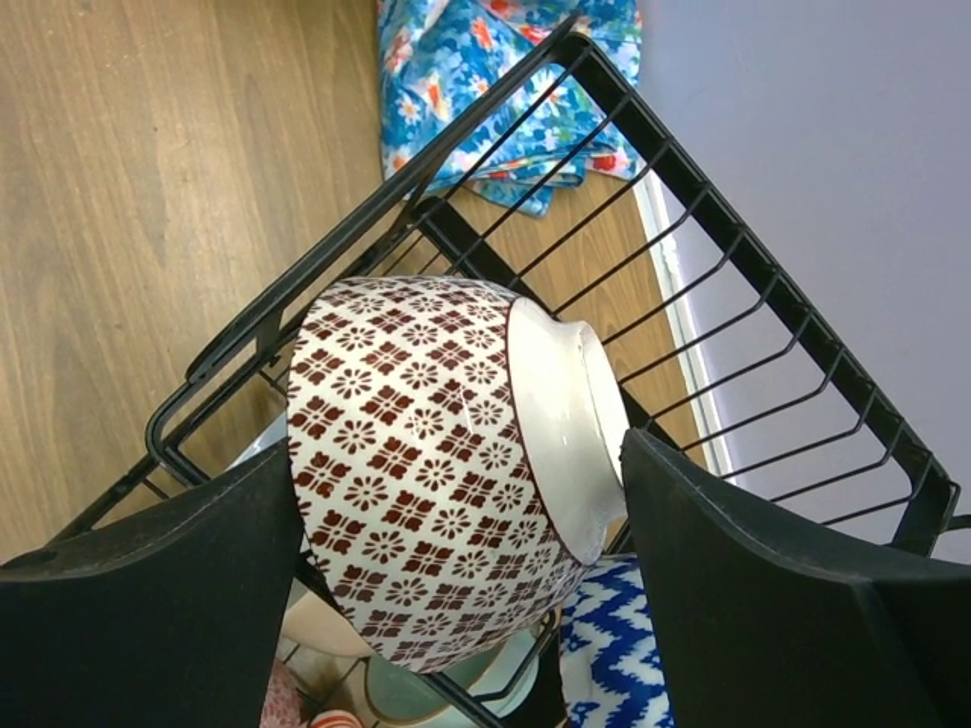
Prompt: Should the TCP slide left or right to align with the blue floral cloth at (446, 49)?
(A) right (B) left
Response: (B) left

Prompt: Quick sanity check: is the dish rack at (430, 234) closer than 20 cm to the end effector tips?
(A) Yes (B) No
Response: (B) No

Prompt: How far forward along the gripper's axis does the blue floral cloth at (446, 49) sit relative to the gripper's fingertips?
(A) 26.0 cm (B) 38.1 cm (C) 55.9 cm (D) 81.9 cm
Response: (B) 38.1 cm

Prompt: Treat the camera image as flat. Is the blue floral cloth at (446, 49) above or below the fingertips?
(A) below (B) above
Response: (B) above

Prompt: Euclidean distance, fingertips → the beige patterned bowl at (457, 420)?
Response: 1.9 cm

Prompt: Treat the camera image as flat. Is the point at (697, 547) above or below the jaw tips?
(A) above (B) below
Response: (B) below

